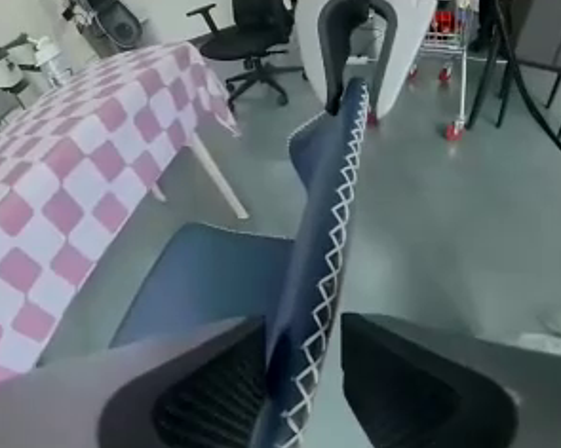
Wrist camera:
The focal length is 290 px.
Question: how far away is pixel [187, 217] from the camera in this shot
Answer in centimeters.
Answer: 135.8

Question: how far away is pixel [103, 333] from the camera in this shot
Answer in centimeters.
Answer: 108.2

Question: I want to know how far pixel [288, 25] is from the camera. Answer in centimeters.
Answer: 153.8

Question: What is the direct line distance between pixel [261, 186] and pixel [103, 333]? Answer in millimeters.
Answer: 944

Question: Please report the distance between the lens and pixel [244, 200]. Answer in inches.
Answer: 52.6

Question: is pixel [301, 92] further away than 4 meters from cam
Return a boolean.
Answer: false

